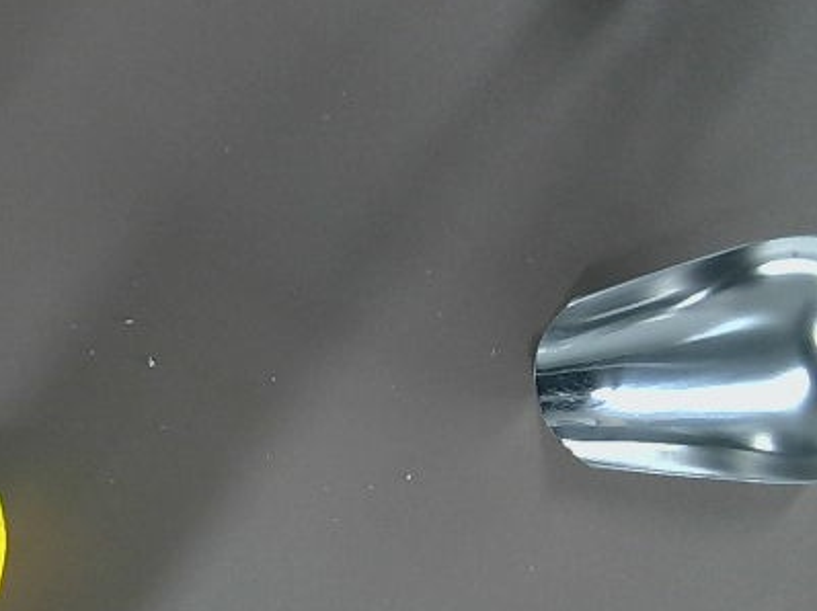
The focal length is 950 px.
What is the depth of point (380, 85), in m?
0.398
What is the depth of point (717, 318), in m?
0.382
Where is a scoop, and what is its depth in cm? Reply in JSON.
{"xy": [776, 359], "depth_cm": 38.1}
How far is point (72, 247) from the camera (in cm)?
39.4
